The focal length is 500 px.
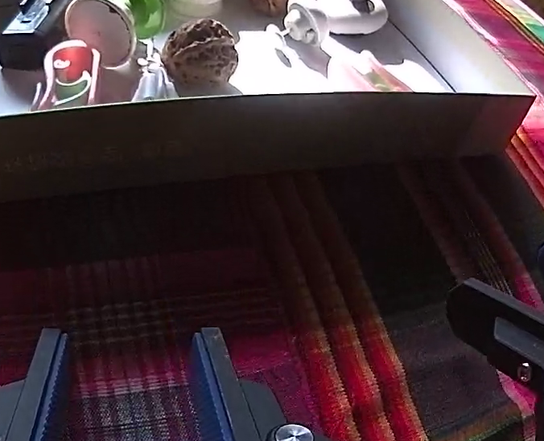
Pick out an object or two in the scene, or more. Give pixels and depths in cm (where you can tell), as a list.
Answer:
- red clip (72, 71): 16.6 cm
- shallow cardboard box (211, 157): 15.7 cm
- green spool (134, 1)

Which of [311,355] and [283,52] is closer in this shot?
[311,355]

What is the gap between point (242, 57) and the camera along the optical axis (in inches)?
8.60

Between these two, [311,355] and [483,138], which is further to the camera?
[483,138]

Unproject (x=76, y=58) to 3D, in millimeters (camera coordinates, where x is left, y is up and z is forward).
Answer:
(71, 62, 169)

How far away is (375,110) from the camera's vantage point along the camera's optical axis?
16.6cm

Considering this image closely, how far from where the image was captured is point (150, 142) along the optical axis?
0.466 feet

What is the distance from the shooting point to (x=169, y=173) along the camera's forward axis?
0.15 meters

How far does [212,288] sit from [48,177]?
6.0 cm

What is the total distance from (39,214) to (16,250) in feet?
0.05

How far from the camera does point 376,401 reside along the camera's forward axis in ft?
0.43

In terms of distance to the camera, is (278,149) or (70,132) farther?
(278,149)

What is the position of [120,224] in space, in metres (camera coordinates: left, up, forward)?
(0.047, -0.001, 0.149)

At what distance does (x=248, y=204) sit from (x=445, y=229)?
77mm

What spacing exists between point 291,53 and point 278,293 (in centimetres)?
13.1

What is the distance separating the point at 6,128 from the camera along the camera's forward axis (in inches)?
4.63

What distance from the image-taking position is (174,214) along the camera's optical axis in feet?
0.51

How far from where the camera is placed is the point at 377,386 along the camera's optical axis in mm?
136
